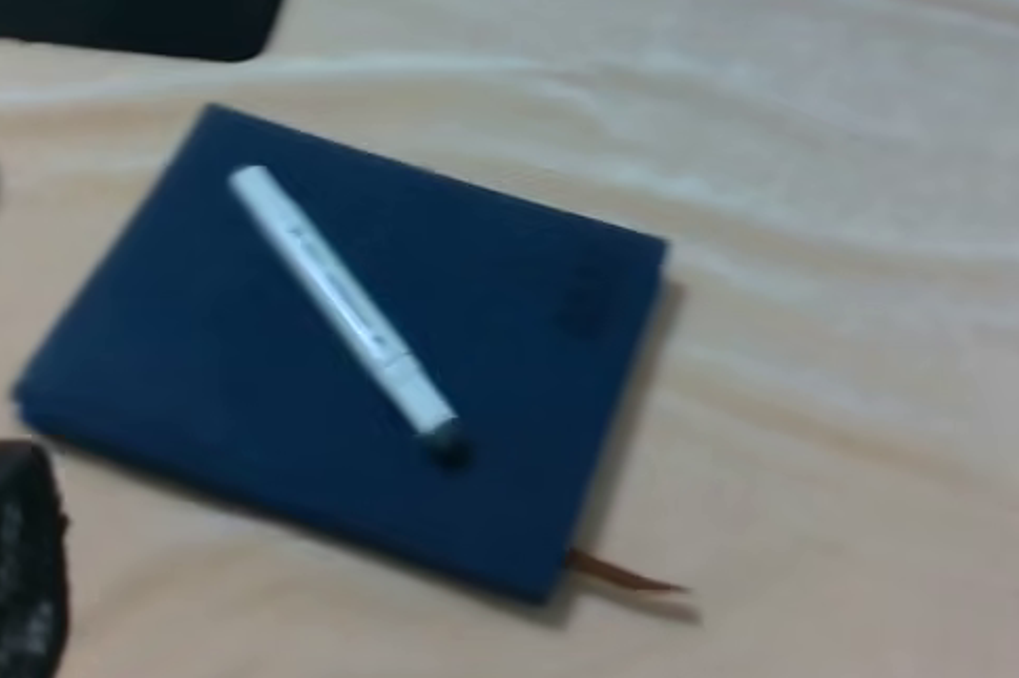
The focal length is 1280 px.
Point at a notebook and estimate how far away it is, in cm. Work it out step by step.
Location: (211, 368)
Edge pixels: (107, 254), (610, 427)
Apparent span = √((610 - 107)² + (427 - 254)²) = 532 px
Real span ≈ 20.7 cm
Depth = focal length × real span / apparent span = 1280 × 20.7 / 532 = 49.8 cm
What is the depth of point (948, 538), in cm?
45.9
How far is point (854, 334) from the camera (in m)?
0.512
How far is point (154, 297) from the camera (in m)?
0.493
